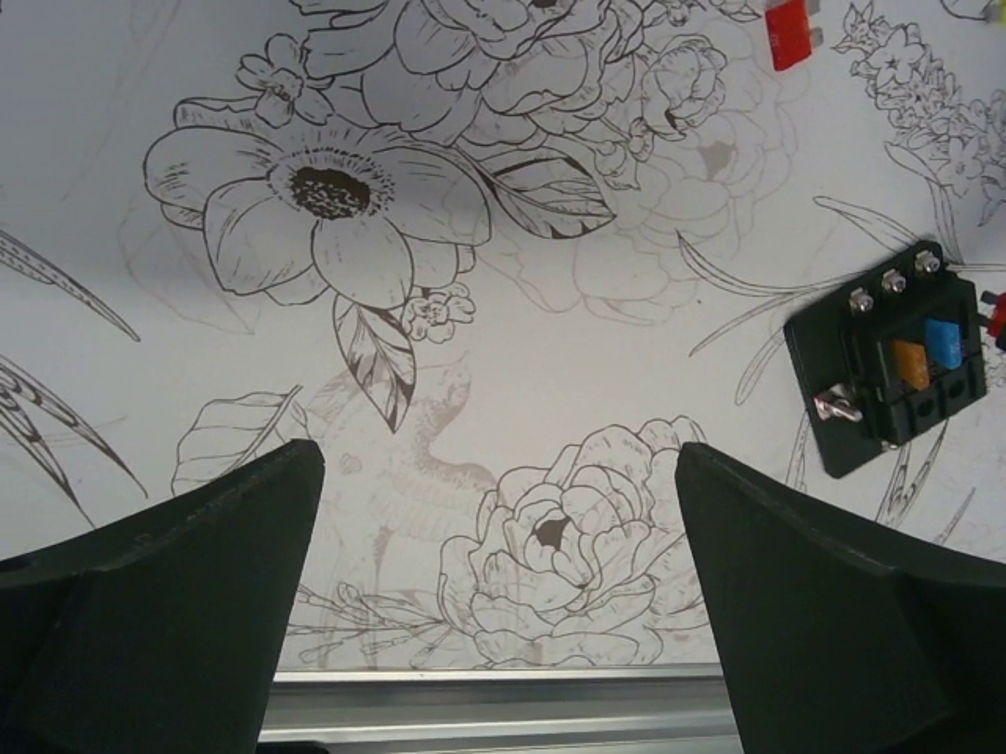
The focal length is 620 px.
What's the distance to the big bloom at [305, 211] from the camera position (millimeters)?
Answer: around 186 mm
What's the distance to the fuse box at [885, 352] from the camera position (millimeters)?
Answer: around 240 mm
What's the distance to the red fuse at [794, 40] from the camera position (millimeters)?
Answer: around 201 mm
